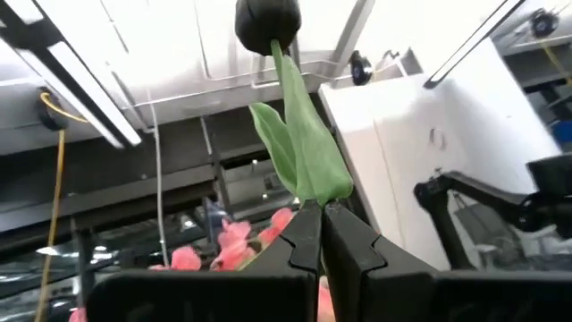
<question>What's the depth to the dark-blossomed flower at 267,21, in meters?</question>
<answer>The dark-blossomed flower at 267,21 sits about 0.137 m away.</answer>
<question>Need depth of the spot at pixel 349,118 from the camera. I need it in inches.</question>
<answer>It's roughly 117.5 in from the lens.</answer>
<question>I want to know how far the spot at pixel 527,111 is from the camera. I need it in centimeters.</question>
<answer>The camera is 217.0 cm from the spot at pixel 527,111.</answer>
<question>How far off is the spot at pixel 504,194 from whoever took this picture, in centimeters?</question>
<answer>56.0 cm.</answer>
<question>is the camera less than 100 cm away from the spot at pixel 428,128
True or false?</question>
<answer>False</answer>
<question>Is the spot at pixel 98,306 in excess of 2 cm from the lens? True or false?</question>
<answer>True</answer>
